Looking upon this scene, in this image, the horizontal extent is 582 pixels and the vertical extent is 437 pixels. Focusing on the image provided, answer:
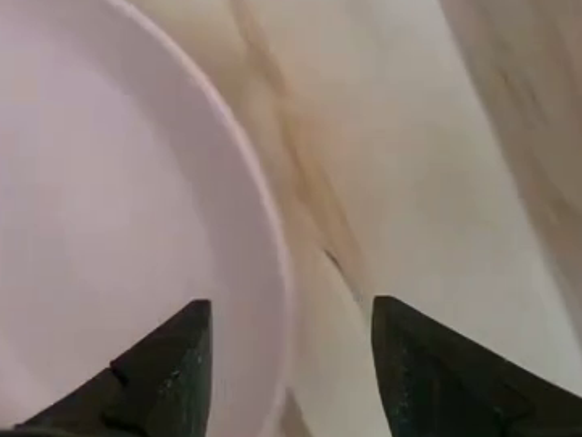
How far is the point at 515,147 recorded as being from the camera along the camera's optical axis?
0.13 meters

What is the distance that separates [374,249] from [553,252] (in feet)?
0.14

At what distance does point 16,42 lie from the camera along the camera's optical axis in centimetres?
17.2

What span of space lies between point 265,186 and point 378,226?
3.5cm

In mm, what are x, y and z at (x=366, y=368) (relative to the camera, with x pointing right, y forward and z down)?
(22, 160, 45)

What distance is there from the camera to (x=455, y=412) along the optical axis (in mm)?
73

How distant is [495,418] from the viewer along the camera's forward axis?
0.209 ft

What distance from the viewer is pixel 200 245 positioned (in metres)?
0.17

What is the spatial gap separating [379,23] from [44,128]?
0.12 m

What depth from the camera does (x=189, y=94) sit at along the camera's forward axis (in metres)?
0.16

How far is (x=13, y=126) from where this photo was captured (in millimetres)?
189

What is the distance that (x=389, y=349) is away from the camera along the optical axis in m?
0.09

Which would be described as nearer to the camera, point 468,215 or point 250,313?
point 468,215

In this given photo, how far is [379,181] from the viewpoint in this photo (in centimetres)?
14.3

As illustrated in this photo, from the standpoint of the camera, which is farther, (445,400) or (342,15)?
(342,15)

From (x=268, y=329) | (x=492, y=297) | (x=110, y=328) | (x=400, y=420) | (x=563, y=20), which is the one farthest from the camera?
(x=110, y=328)

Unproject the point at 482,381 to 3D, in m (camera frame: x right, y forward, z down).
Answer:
(0.025, 0.072, 0.022)

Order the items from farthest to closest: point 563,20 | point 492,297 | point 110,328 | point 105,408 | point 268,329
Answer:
point 110,328, point 268,329, point 492,297, point 563,20, point 105,408

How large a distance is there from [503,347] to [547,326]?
0.01 m

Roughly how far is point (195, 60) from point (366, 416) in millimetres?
120

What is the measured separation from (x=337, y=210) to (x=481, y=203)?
3.7cm

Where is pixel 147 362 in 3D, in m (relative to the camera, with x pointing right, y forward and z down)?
(-0.021, 0.075, 0.021)

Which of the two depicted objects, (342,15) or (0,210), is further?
(0,210)
